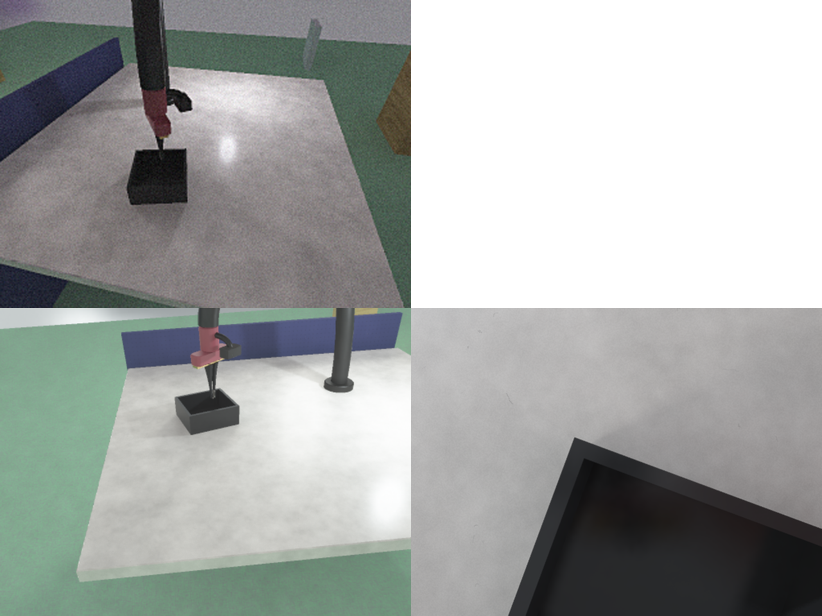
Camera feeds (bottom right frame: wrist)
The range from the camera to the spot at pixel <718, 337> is 7.4 in.
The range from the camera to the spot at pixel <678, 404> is 7.4 in.
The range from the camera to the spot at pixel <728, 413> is 7.3 in.
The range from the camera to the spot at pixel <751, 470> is 7.3 in.
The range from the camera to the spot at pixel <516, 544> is 7.4 in.
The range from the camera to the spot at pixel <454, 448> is 7.5 in.
